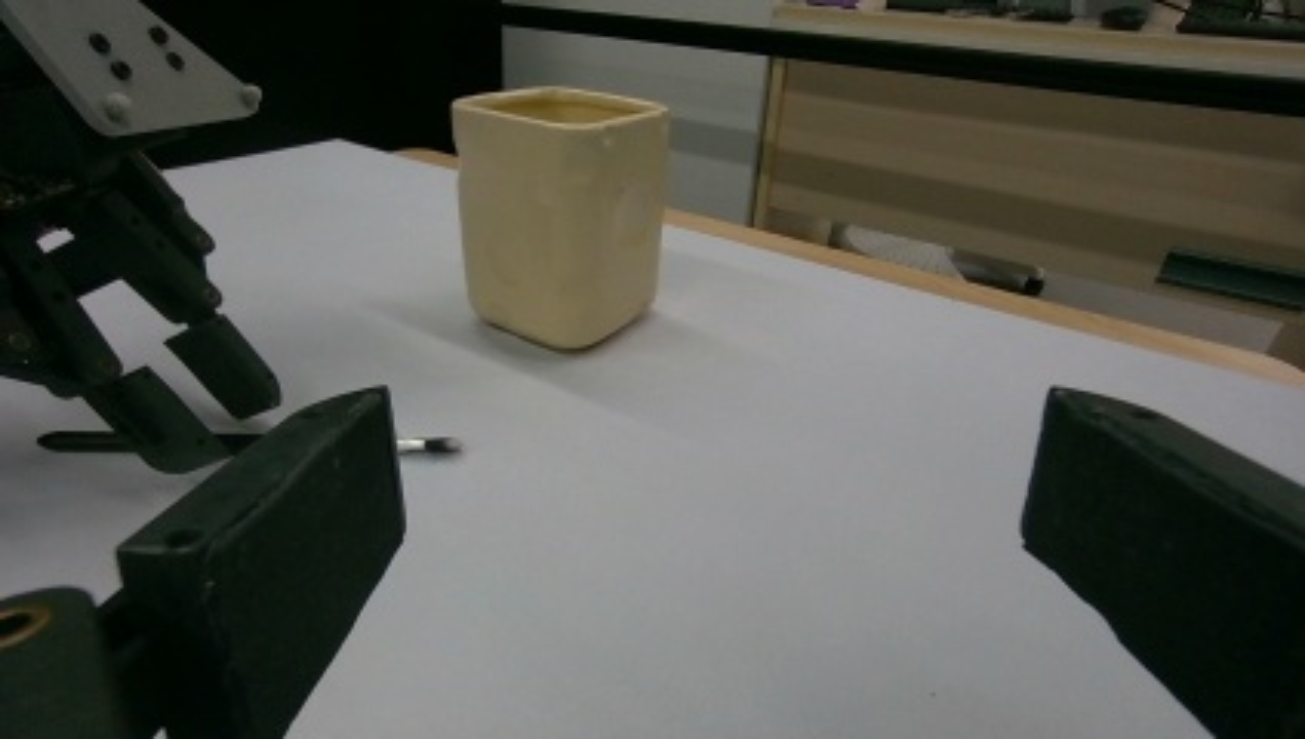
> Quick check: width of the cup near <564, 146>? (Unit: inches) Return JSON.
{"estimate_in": 3.8}
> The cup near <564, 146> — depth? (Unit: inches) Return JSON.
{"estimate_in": 10.8}
